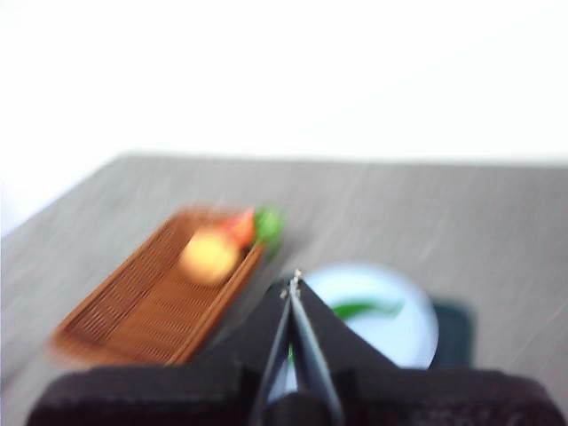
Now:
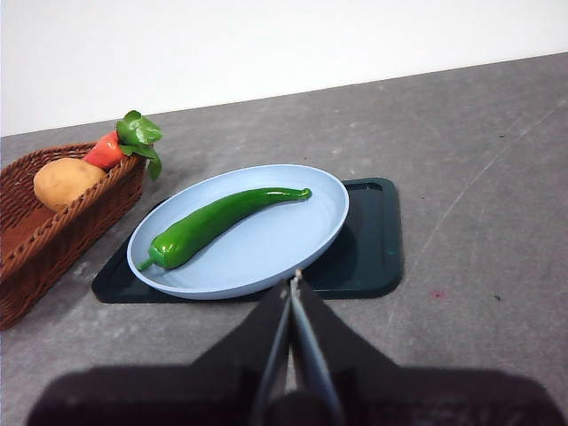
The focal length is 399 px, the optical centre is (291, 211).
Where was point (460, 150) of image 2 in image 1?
[539, 281]
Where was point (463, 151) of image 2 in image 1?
[542, 283]
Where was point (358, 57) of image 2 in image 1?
[458, 139]
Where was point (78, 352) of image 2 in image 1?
hidden
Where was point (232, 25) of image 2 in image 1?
[345, 98]
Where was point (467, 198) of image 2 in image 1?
[536, 343]
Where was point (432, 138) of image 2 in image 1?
[516, 257]
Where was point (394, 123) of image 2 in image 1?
[483, 228]
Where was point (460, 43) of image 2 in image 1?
[560, 143]
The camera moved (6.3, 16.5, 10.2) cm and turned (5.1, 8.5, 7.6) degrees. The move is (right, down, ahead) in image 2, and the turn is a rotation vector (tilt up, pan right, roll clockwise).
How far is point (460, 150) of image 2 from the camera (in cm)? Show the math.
In image 1: (539, 281)
Lens distortion: small
With the camera's turn undone = (539, 281) rotated by (-5.1, -8.5, -7.6) degrees = (475, 283)
Parallax in y = 283 - 150 = 133 px
Pixels from centre = 283 - 211 = 72 px
Depth = (focal length · move down - pixels from centre · move ahead) / parallax = (399 · 16.5 - 72 · 10.2) / 133 = (6583.5 - 734.4) / 133 = 5849.1 / 133 = 44.0 cm
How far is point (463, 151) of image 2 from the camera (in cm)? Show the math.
In image 1: (542, 283)
Lens distortion: small
With the camera's turn undone = (542, 283) rotated by (-5.1, -8.5, -7.6) degrees = (478, 285)
Parallax in y = 285 - 151 = 134 px
Pixels from centre = 285 - 211 = 74 px
Depth = (focal length · move down - pixels from centre · move ahead) / parallax = (399 · 16.5 - 74 · 10.2) / 134 = (6583.5 - 754.8) / 134 = 5828.7 / 134 = 43.5 cm
